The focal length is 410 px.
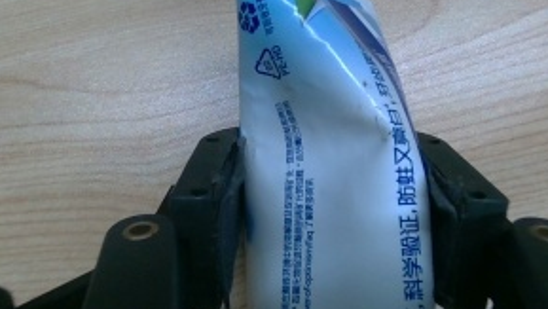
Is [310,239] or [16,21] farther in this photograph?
[16,21]

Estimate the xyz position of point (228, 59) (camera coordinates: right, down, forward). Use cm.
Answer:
(-1.4, -2.9, 12.4)

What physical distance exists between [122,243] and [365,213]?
41mm

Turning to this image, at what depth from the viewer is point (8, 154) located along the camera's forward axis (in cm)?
12.0

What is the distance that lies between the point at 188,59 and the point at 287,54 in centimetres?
5.8

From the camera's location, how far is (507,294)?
2.55 inches

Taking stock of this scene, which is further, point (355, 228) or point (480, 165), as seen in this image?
point (480, 165)

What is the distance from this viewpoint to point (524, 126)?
0.118 meters

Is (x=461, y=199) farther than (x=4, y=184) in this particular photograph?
No

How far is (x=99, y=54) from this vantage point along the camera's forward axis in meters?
0.125

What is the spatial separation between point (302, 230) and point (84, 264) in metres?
0.071

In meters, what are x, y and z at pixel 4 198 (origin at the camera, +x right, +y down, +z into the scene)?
(-0.077, 0.012, 0.118)

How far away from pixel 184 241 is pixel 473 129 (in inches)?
3.52

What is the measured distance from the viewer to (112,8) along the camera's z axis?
0.420ft

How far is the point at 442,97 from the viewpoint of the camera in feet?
0.395

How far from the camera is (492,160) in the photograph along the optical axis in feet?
0.383

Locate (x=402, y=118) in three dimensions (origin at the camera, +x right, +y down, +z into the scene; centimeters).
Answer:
(2.3, -0.6, 7.3)

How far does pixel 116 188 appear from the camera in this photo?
11.8cm

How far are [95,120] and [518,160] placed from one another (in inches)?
4.86

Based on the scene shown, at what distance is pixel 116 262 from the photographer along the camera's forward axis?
0.202 ft

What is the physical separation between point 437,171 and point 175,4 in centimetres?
9.4
